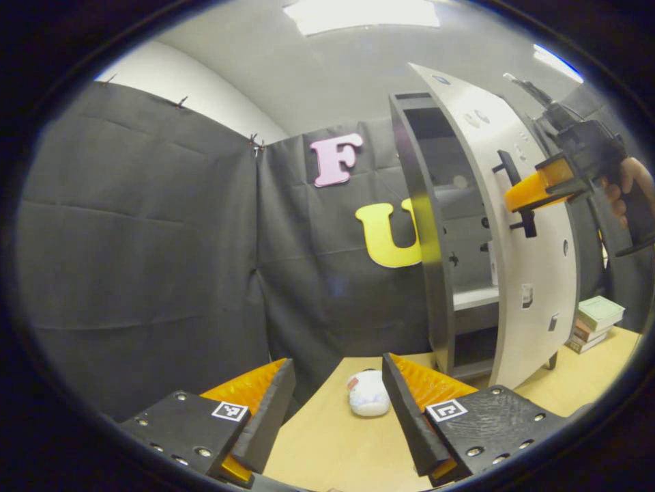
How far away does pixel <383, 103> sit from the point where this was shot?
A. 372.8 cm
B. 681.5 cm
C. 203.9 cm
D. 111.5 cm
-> C
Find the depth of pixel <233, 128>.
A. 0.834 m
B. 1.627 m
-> B
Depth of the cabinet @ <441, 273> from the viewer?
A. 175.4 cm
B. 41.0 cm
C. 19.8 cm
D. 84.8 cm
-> B
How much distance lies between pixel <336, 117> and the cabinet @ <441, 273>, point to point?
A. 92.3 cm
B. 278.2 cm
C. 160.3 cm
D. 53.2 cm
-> B
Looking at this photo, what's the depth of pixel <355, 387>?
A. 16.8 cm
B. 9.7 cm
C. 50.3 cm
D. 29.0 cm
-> C
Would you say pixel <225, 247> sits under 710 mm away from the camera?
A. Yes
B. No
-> B
